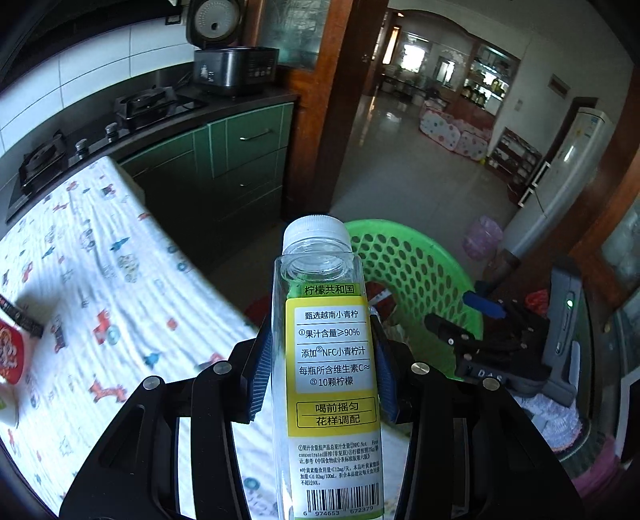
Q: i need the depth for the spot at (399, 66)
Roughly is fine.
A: 4.0 meters.
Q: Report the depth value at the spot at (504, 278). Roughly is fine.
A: 1.2 meters.
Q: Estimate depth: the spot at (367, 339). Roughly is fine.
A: 0.1 meters.
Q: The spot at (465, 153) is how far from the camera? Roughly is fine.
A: 3.0 meters.
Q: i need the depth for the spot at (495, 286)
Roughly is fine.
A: 1.3 meters.
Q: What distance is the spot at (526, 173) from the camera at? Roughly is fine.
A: 2.7 meters.
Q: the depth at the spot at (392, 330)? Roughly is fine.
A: 0.4 meters.
